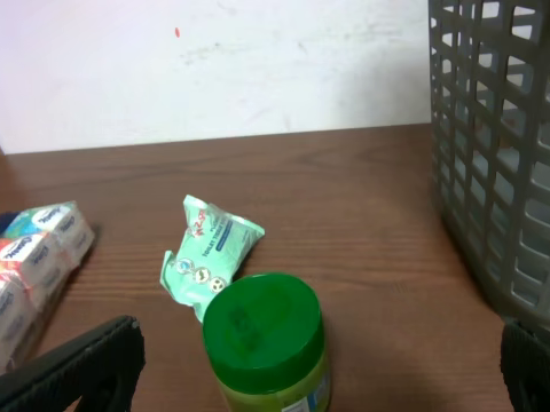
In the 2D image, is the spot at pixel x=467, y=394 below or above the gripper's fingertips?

Below

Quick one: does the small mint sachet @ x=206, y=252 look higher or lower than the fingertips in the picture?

Higher

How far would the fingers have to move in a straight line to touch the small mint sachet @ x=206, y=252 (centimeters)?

Approximately 24.1 cm

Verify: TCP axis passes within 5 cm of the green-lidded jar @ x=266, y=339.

Nope

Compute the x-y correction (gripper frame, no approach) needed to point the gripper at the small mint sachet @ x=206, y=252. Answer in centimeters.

9.6 cm to the left; 10.2 cm down

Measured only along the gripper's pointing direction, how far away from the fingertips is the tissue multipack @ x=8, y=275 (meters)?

Approximately 0.168 m

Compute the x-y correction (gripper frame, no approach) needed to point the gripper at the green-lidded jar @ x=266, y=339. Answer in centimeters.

2.7 cm to the left; 7.6 cm down

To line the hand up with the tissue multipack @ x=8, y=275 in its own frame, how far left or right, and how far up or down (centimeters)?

24.8 cm to the left; 10.7 cm down

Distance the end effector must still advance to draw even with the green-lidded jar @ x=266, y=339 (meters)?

Approximately 0.073 m

